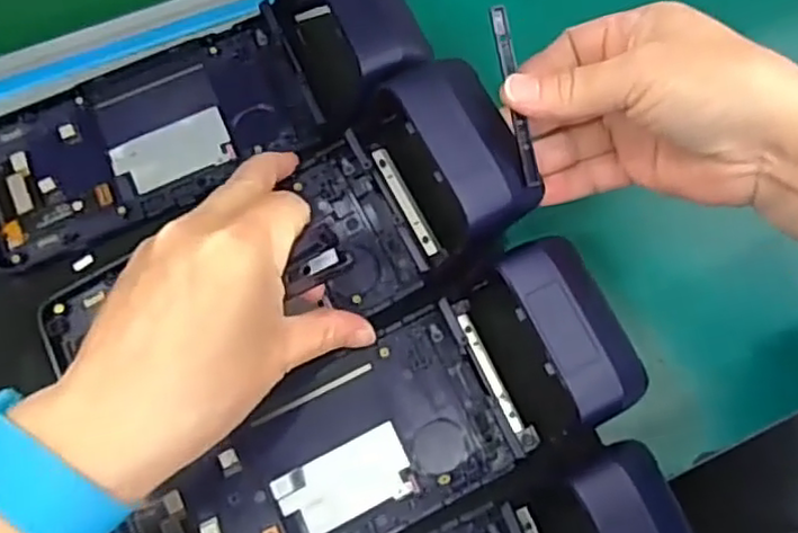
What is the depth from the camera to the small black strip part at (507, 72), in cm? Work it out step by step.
Edges: (496, 5), (532, 187)
Physical span across the line of sight ≈ 7.5 cm
Span in the image = √((532 − 496)² + (187 − 5)²) = 186 px
Focal length ≈ 730 px
Distance from the camera = focal length × physical span ÷ span in the image = 730 × 7.5 ÷ 186 = 29.4 cm
